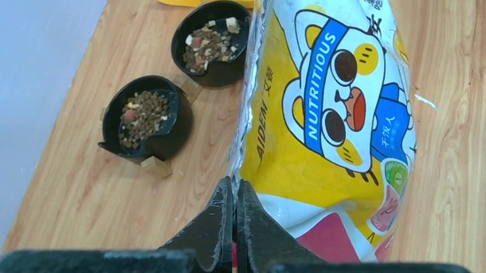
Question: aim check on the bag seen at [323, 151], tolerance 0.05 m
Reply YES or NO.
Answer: NO

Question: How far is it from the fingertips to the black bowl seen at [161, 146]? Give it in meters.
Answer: 0.326 m

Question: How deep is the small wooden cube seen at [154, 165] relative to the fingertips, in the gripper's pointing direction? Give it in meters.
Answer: 0.188 m

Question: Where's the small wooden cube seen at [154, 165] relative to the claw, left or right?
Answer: left

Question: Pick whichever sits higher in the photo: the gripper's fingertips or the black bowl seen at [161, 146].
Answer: the black bowl seen at [161, 146]

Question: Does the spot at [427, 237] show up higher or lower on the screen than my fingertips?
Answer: lower

